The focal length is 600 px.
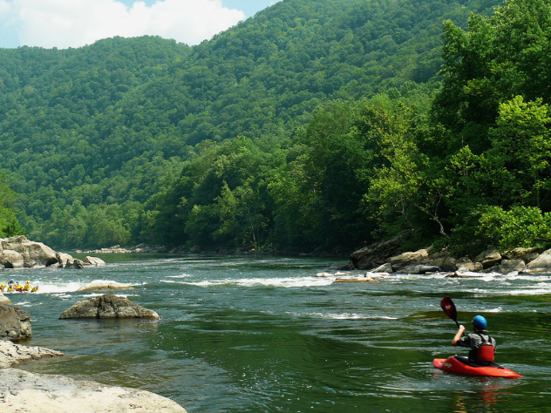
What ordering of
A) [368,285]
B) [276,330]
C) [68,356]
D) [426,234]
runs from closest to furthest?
[68,356] → [276,330] → [368,285] → [426,234]

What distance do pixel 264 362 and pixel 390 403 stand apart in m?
3.70

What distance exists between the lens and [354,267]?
4347 centimetres

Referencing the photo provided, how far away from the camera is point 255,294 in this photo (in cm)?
2528

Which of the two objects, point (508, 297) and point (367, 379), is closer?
point (367, 379)

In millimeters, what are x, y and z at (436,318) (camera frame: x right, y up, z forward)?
(4463, -3112, 16838)

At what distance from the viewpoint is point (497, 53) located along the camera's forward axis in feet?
142

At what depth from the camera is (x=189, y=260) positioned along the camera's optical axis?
64974mm

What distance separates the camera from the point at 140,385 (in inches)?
387

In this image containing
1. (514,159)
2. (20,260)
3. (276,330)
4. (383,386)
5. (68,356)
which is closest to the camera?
(383,386)

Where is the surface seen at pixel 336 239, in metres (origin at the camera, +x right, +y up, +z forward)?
(6.80, -3.63, 66.96)

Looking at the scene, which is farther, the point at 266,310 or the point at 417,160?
the point at 417,160

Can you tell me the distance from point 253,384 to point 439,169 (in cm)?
3416

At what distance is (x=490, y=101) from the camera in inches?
1639

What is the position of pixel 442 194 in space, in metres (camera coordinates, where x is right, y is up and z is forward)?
(11.15, 0.78, 40.60)

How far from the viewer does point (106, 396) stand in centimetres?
818

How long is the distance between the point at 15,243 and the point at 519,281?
49.0 metres

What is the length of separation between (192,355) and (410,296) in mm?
12308

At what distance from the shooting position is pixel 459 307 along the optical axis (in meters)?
18.7

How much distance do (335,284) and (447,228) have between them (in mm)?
18114

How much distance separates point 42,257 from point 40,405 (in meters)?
53.3

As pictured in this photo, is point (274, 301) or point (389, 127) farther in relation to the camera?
point (389, 127)

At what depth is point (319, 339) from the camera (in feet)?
46.2
